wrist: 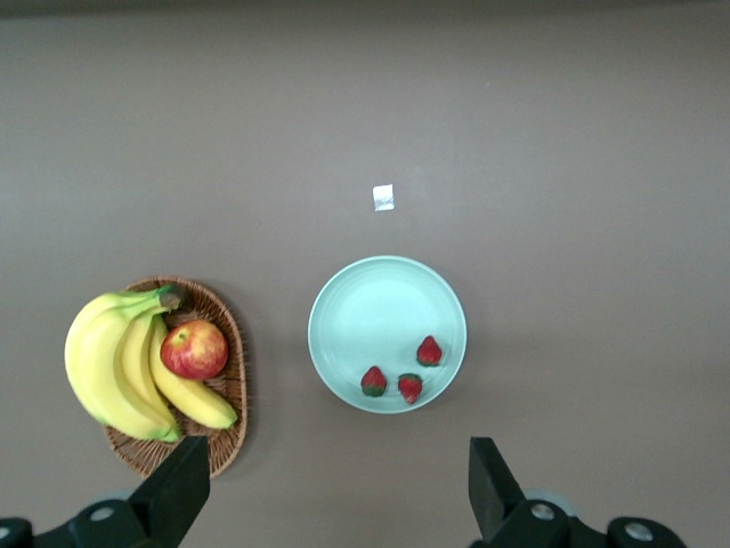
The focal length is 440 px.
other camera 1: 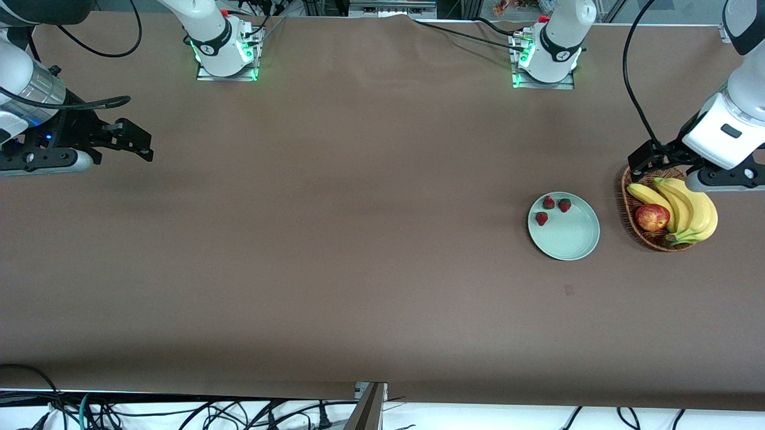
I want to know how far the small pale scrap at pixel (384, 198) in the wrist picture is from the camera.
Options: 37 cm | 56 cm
56 cm
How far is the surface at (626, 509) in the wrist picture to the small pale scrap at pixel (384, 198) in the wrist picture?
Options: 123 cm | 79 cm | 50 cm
50 cm
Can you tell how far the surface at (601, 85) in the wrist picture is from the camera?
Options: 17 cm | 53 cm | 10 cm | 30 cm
53 cm
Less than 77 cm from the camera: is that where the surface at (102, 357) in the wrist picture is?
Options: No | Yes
Yes
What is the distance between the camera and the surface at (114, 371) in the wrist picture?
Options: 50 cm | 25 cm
50 cm
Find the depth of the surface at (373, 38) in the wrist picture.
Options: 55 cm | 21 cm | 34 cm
55 cm
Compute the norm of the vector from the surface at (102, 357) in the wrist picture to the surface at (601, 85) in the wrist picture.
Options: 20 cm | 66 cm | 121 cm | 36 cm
66 cm
